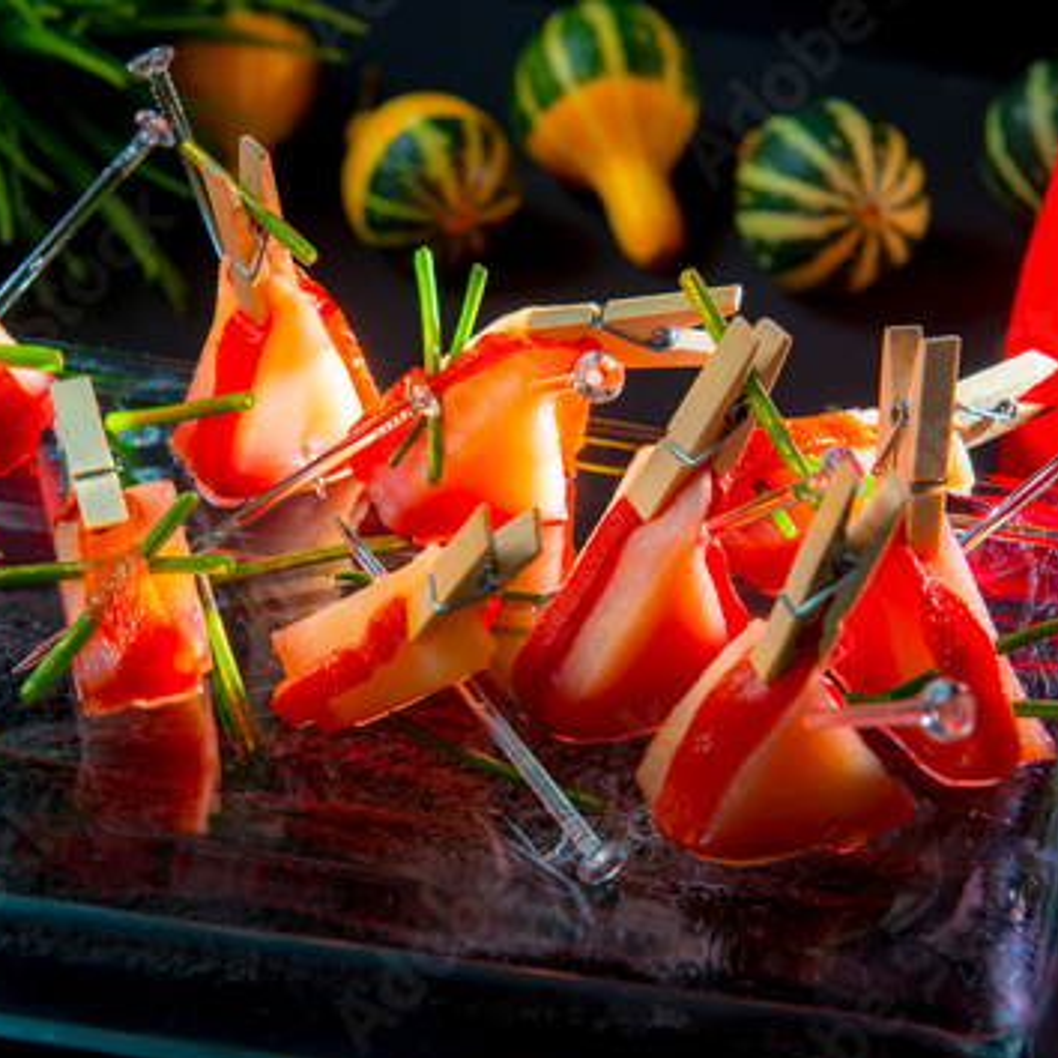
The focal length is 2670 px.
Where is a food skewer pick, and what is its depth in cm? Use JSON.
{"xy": [518, 754], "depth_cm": 48.4}
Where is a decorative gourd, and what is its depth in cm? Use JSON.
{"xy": [829, 198], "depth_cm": 65.1}
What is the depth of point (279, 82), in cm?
69.5
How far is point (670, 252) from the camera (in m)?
0.681
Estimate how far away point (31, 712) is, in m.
0.522
